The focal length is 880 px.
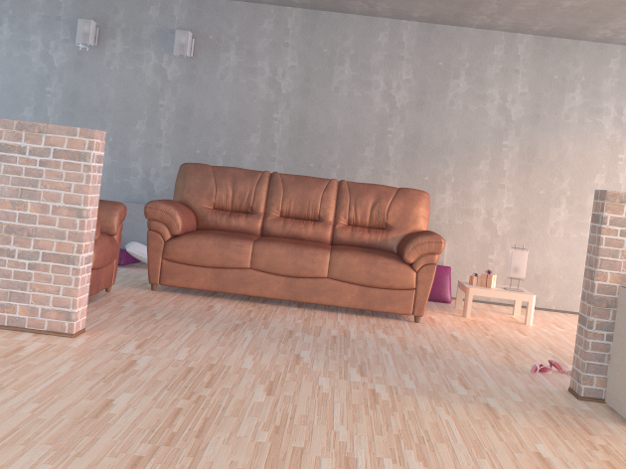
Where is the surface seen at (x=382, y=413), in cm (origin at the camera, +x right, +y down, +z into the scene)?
(29, 75, 370)

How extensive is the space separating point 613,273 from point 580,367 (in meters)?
0.50

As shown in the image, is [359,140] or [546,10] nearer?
[546,10]

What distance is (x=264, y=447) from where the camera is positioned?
120 inches

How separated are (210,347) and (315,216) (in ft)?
8.35

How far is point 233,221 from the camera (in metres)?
6.92

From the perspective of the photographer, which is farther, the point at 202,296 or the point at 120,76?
the point at 120,76

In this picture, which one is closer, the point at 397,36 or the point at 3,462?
the point at 3,462

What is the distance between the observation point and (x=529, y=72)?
26.0ft

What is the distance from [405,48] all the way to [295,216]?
2044mm

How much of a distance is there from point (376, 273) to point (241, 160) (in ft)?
7.48

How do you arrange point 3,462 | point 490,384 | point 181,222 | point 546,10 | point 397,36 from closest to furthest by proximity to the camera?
point 3,462
point 490,384
point 181,222
point 546,10
point 397,36

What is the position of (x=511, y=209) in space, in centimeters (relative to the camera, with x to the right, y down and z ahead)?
(180, -23, 800)

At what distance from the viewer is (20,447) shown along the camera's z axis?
277 centimetres

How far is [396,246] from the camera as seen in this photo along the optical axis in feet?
22.8

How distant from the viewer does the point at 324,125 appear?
316 inches

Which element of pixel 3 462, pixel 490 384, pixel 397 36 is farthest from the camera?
pixel 397 36

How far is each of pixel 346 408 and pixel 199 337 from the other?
4.61 feet

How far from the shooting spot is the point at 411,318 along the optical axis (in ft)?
21.5

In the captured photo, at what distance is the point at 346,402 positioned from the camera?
12.5ft

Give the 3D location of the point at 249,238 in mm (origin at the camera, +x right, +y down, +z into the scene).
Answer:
(-463, 32, 6471)

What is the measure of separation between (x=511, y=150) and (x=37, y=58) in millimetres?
4415

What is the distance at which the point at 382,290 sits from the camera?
250 inches
